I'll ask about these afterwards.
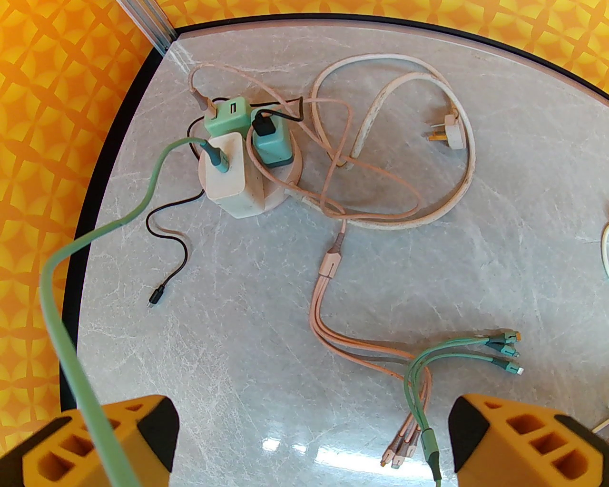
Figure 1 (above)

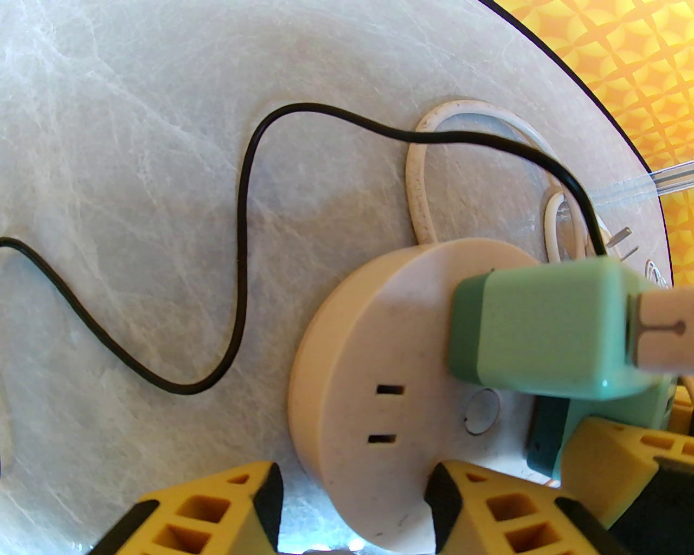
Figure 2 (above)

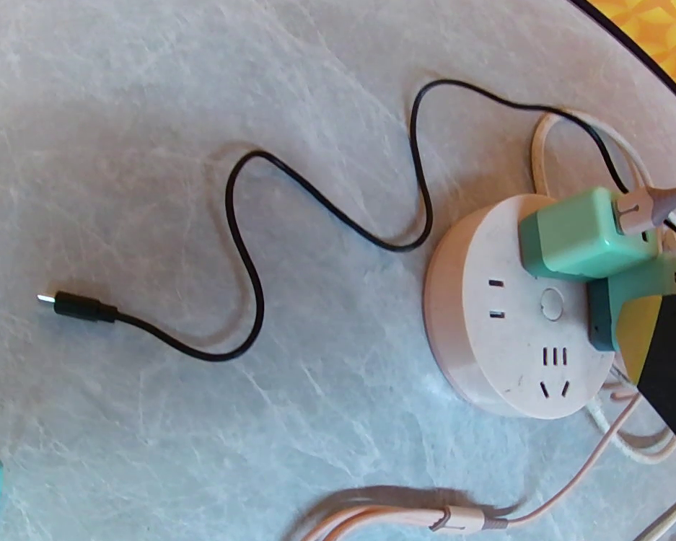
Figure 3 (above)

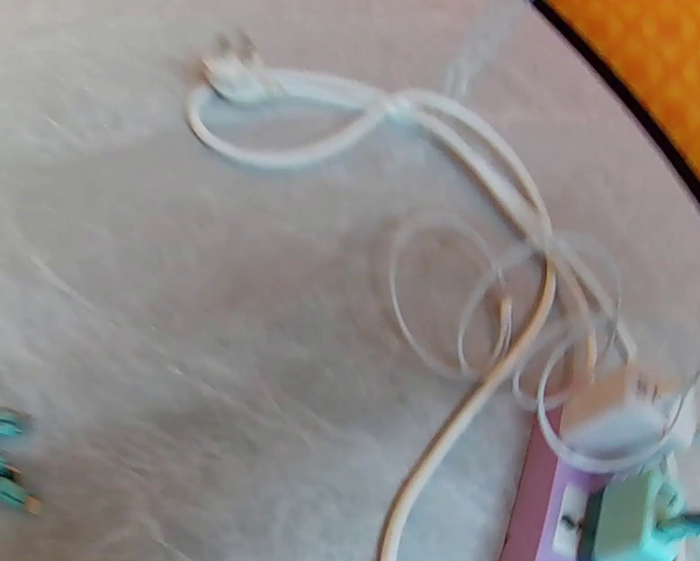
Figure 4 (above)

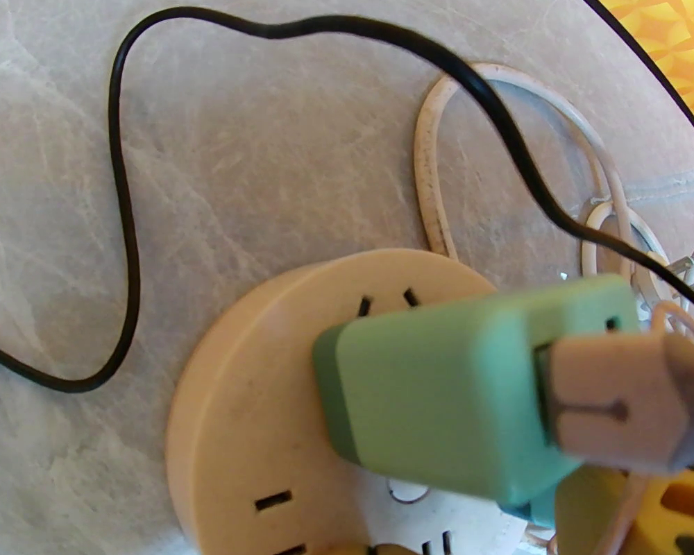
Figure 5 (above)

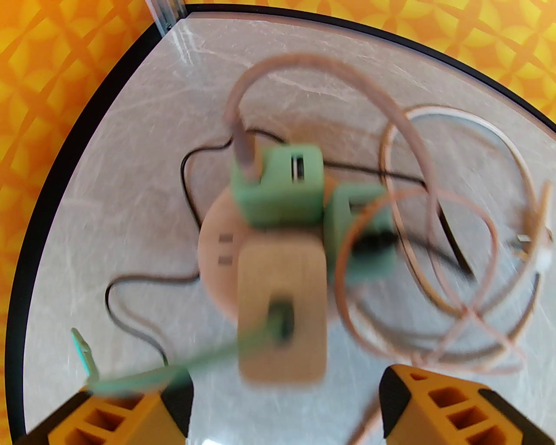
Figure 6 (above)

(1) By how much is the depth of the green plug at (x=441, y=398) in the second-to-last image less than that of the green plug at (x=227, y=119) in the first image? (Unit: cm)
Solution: 18.6
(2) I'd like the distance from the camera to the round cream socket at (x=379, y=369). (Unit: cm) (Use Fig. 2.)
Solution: 8.2
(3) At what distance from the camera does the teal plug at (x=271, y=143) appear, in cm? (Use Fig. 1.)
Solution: 24.0
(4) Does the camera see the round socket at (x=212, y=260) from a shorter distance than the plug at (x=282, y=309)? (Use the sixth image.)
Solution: no
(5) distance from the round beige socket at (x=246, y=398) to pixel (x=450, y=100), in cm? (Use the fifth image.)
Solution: 13.0
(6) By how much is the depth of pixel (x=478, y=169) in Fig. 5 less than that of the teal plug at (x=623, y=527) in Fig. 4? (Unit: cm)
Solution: 6.4
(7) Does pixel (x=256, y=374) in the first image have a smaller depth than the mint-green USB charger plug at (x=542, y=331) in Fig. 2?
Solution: no
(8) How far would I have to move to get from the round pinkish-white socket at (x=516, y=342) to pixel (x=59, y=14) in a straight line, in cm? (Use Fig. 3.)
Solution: 24.5
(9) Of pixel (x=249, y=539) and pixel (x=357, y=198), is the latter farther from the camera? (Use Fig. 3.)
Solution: yes
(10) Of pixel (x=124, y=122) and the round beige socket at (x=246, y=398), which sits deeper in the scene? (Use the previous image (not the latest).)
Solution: pixel (x=124, y=122)
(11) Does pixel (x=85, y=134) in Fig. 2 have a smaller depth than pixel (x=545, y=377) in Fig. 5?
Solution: no
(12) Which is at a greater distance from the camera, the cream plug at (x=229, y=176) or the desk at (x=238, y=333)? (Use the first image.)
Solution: desk
